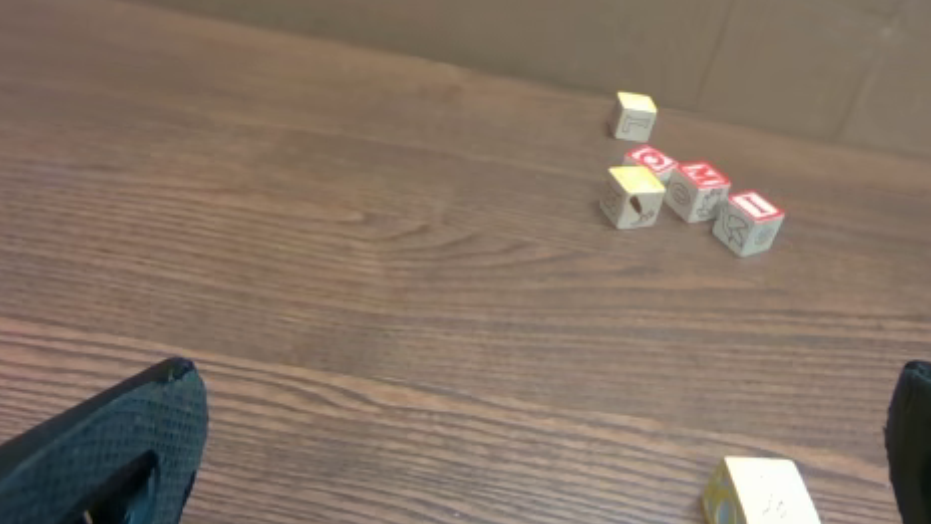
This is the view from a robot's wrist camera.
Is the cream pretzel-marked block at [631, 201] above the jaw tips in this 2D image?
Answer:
yes
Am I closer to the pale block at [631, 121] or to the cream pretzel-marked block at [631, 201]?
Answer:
cream pretzel-marked block
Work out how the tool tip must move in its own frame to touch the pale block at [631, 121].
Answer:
right 7.4 cm, down 12.9 cm and forward 42.3 cm
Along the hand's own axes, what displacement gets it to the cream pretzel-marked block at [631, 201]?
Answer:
right 5.9 cm, down 13.3 cm and forward 29.7 cm
